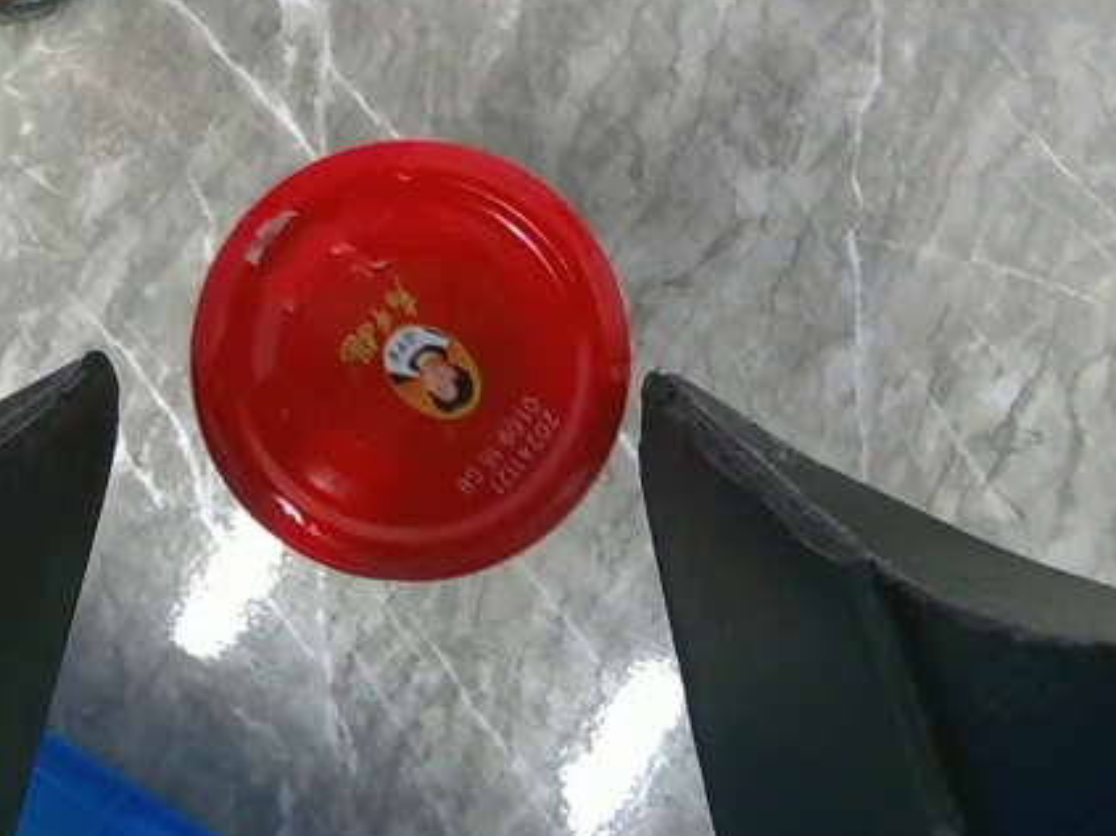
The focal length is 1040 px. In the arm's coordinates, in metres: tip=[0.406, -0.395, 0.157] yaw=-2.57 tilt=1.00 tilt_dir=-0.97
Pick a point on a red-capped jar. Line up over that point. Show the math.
Red-capped jar: at (410, 341)
Going straight down, the gripper lands at: (377, 390)
Offset right in the image ≈ 0.004 m
Offset up in the image ≈ 0.007 m
Image right, in the arm's axes = (cos(yaw), sin(yaw)) = (cos(-2.57), sin(-2.57)) = (-0.841, -0.541)
Image up, in the arm's axes = (-sin(yaw), cos(yaw)) = (0.541, -0.841)
Move = offset right × image right + offset up × image up = 0.004 × (-0.841, -0.541) + 0.007 × (0.541, -0.841) = (0.000, -0.008) m
Target = tip + move = (0.406, -0.395) + (0.000, -0.008) = (0.406, -0.403) m
Length of the move = √(0.000² + (-0.008)²) = 0.008 m
Already lined up (within 0.02 m)? 0.008 < 0.02, so yes
